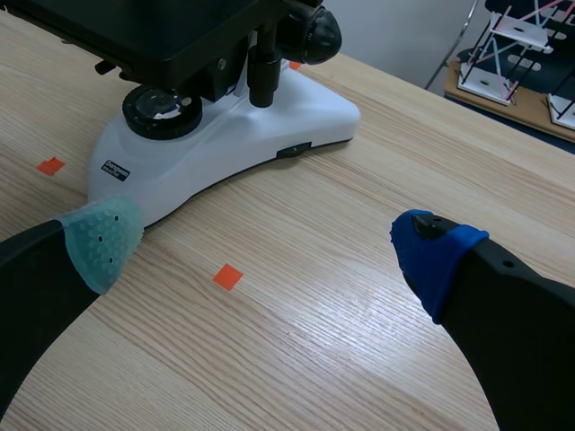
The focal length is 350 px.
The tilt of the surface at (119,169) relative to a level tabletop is 18 degrees.
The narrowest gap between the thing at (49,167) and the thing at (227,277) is 19.6 cm.
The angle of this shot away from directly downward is 34 degrees.
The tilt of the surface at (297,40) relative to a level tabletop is 76 degrees.
